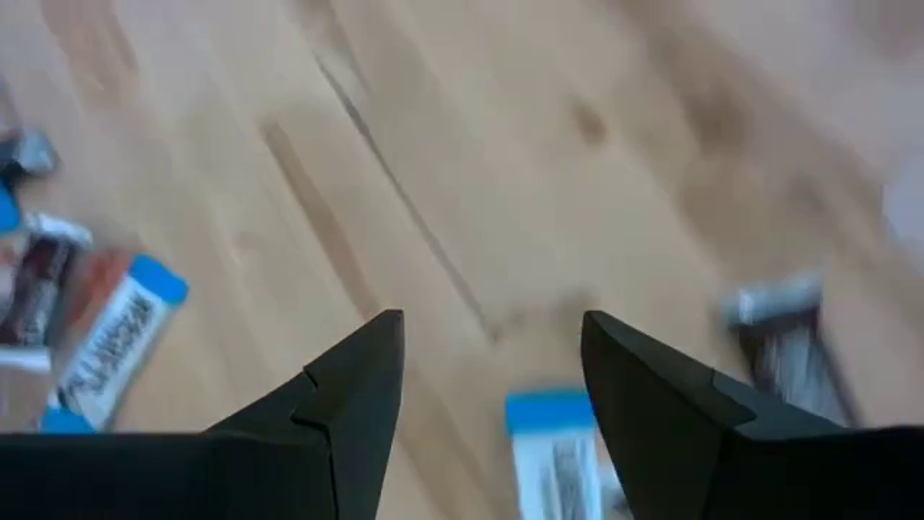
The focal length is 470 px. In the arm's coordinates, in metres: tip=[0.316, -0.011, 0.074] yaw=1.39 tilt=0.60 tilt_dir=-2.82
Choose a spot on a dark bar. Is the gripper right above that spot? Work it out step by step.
Dark bar: pixel (787, 347)
Where the gripper would land: (552, 337)
Error right in the picture ~ 0.079 m
Error up in the picture ~ -0.004 m
Picture right, in the arm's axes = (cos(yaw), sin(yaw)) = (cos(1.39), sin(1.39)) = (0.180, 0.984)
Picture up, in the arm's axes = (-sin(yaw), cos(yaw)) = (-0.984, 0.180)
Move = error right * picture right + error up * picture up = 0.079 * (0.180, 0.984) + (-0.004) * (-0.984, 0.180) = (0.018, 0.077) m
New position = tip + move = (0.316, -0.011) + (0.018, 0.077) = (0.334, 0.066) m
Length of the move = sqrt(0.018**2 + 0.077**2) = 0.079 m
Lined up (within 0.02 m)? 0.079 >= 0.02, so no
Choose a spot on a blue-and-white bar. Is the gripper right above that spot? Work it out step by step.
Blue-and-white bar: pixel (556, 448)
Where the gripper would land: (552, 337)
Error right in the picture ~ 0.001 m
Error up in the picture ~ -0.039 m
Picture right, in the arm's axes = (cos(yaw), sin(yaw)) = (cos(1.39), sin(1.39)) = (0.180, 0.984)
Picture up, in the arm's axes = (-sin(yaw), cos(yaw)) = (-0.984, 0.180)
Move = error right * picture right + error up * picture up = 0.001 * (0.180, 0.984) + (-0.039) * (-0.984, 0.180) = (0.039, -0.006) m
New position = tip + move = (0.316, -0.011) + (0.039, -0.006) = (0.355, -0.017) m
Length of the move = sqrt(0.039**2 + (-0.006)**2) = 0.039 m
Lined up (within 0.02 m)? 0.039 >= 0.02, so no
